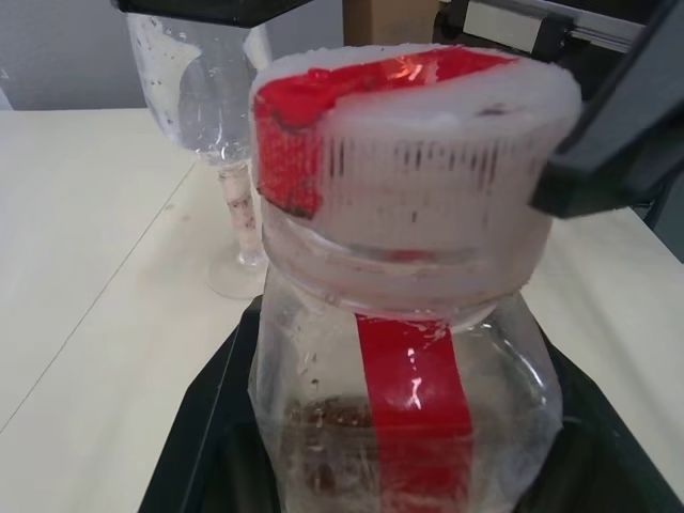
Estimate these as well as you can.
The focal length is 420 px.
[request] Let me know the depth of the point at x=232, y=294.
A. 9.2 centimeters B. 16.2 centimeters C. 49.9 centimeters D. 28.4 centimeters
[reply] D. 28.4 centimeters
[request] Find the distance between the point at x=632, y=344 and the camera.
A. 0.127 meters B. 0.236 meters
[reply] B. 0.236 meters
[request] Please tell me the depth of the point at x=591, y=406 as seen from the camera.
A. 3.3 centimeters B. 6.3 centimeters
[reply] B. 6.3 centimeters
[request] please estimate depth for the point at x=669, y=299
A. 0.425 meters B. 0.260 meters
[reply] B. 0.260 meters
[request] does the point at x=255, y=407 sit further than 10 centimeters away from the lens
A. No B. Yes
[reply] A. No
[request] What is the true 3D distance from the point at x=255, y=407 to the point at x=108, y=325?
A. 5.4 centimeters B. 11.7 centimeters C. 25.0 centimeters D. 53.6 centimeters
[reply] C. 25.0 centimeters
